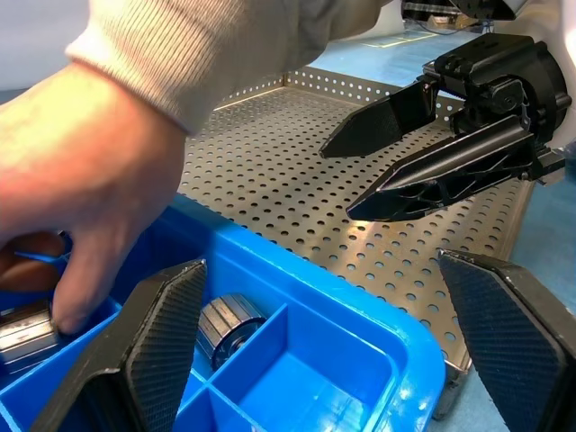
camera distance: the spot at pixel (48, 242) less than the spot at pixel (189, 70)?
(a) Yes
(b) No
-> (b)
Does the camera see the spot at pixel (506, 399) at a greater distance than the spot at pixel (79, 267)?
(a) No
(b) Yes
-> (a)
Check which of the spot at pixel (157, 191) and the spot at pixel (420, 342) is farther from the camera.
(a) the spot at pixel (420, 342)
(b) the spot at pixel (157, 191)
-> (b)
